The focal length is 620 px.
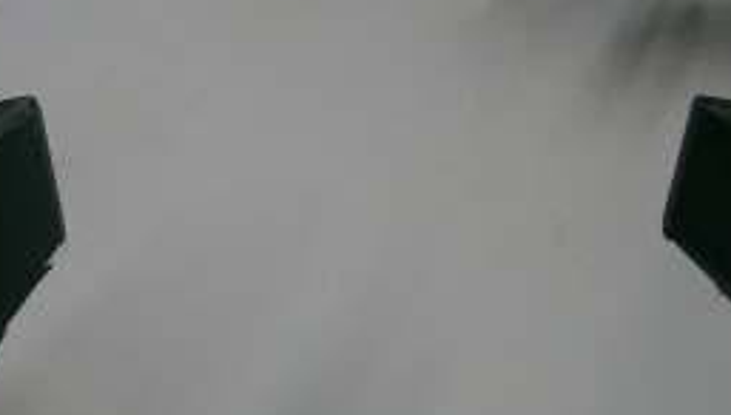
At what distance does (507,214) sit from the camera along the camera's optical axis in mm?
305

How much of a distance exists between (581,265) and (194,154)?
0.625ft

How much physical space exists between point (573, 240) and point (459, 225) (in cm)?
5.5

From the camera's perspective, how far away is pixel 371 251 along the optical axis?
0.917 ft

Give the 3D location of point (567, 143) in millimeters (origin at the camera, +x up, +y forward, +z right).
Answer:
(36, 344, 110)

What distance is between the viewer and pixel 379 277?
272 millimetres

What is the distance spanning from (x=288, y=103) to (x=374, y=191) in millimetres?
72

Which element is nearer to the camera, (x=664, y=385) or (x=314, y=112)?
(x=664, y=385)

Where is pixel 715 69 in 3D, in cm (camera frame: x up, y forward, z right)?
(9.1, 41.0, 22.9)

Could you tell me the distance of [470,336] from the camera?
26.2 centimetres

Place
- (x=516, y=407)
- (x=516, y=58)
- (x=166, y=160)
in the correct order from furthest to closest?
(x=516, y=58) → (x=166, y=160) → (x=516, y=407)

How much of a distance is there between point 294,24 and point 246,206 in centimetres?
14.3

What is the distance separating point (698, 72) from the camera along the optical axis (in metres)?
0.406

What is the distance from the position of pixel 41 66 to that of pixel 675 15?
1.385ft

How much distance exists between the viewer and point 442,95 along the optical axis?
35.1 cm

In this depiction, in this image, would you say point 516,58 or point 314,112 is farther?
point 516,58

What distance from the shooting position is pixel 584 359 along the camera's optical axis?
10.41 inches

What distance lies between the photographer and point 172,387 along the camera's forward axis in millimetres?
229

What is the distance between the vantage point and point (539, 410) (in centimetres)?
24.8

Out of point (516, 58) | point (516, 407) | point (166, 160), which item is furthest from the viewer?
point (516, 58)

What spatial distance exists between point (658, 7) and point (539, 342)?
30.7 centimetres

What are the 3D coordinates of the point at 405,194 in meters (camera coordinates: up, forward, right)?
(0.007, 0.302, 0.019)

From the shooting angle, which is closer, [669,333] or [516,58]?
[669,333]
